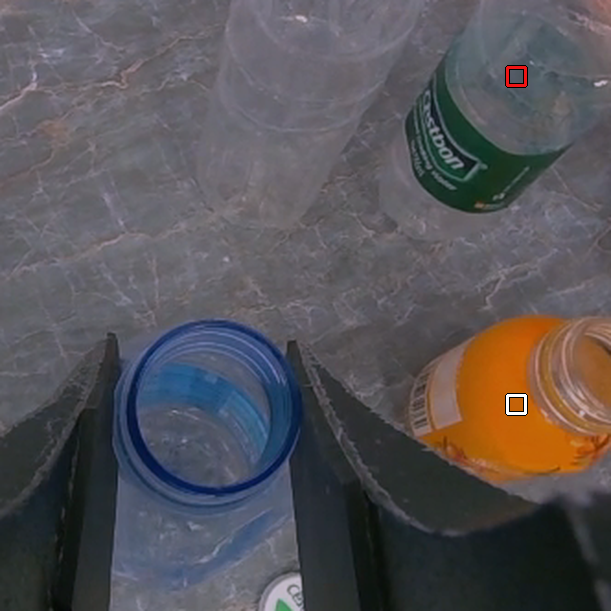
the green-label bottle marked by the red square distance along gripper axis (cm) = 13.0
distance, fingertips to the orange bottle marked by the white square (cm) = 16.3
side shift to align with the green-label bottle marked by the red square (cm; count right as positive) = 10.7
